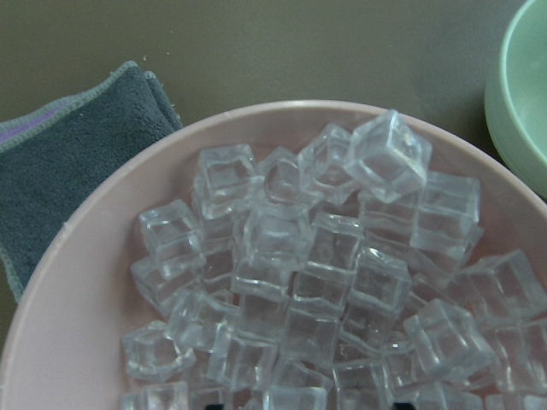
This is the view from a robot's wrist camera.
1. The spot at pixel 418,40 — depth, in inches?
10.3 inches
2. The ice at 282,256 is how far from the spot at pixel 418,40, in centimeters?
18.4 centimeters
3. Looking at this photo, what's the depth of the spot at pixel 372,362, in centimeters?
16.5 centimeters
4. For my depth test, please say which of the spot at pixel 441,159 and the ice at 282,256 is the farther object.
the ice at 282,256
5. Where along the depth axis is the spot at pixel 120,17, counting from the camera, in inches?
10.6 inches
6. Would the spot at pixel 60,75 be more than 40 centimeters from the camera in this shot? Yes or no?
no
